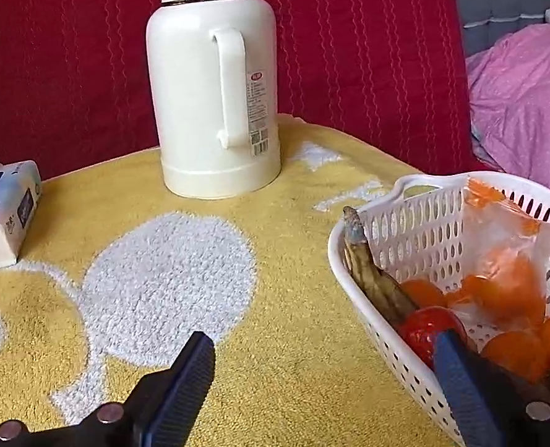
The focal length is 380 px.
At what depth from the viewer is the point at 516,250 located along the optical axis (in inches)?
7.07

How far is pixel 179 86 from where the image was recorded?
30.3 centimetres

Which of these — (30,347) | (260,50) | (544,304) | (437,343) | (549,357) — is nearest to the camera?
(437,343)

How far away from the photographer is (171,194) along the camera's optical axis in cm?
37.2

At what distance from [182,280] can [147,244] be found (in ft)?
0.20

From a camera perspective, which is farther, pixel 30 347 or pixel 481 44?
pixel 481 44

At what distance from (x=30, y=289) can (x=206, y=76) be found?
221mm

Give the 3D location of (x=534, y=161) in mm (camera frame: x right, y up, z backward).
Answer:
(765, 194, -935)

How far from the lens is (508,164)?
104.6 centimetres

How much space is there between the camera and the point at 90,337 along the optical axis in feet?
0.71

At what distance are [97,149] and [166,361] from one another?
69.4 cm

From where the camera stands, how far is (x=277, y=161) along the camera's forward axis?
38.5 cm

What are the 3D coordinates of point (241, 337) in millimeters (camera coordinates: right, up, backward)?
(-21, -66, -216)

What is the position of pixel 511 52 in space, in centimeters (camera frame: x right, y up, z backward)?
(86.9, 66.7, -113.2)

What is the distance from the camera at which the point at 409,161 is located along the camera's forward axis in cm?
101.3

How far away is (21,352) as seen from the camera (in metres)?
0.20

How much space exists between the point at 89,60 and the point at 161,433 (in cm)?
83.4

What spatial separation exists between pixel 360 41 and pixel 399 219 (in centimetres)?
83.9

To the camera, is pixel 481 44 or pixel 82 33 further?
pixel 481 44

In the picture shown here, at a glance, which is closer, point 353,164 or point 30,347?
point 30,347

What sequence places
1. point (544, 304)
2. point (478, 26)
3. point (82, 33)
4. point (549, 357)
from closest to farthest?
point (549, 357), point (544, 304), point (82, 33), point (478, 26)

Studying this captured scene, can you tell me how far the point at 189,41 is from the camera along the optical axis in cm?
28.2

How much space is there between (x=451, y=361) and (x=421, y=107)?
1040 mm
